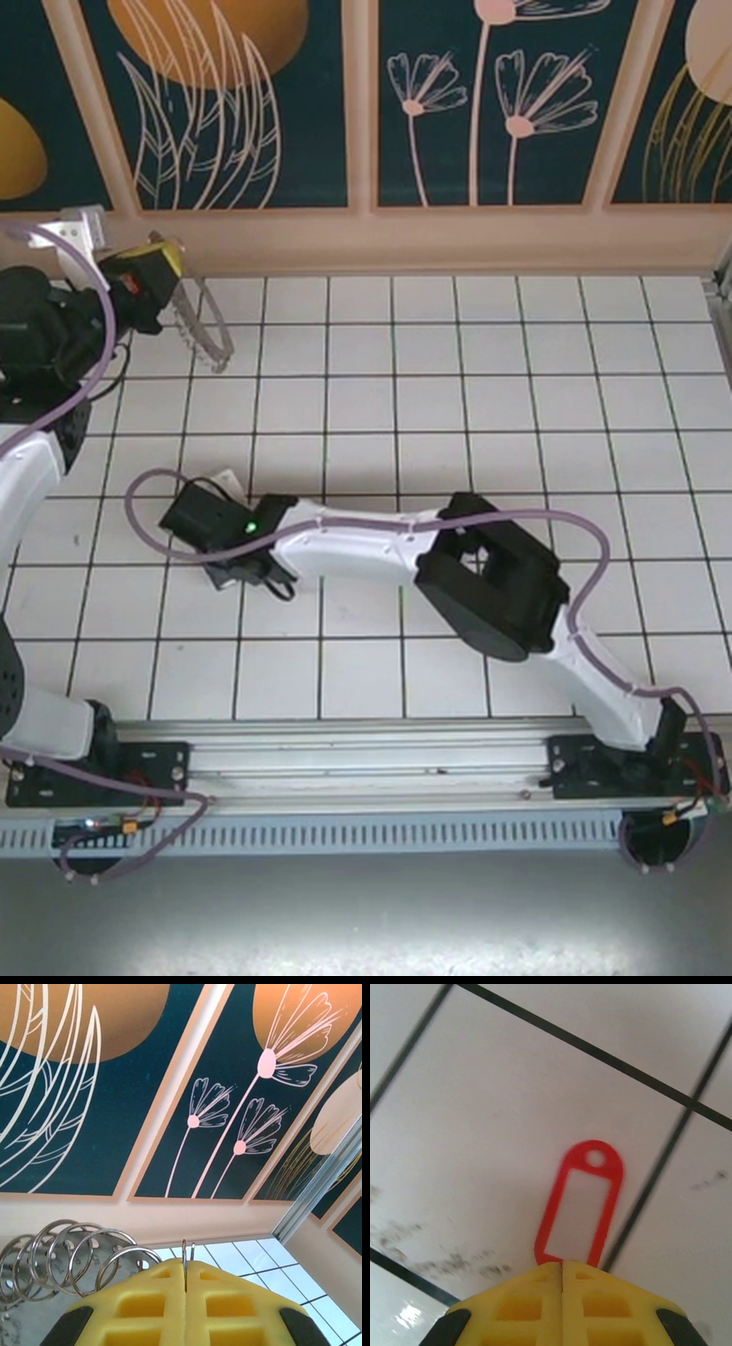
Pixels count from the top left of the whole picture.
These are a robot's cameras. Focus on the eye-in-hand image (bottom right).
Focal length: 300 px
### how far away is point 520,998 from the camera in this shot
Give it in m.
0.110 m, roughly.

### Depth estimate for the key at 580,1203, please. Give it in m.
It's about 0.102 m away.

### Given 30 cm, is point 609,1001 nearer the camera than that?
yes

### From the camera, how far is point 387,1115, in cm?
Maybe 10.6 cm.

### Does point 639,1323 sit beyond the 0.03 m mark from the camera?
yes

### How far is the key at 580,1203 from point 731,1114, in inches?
About 2.5 in, straight-line.

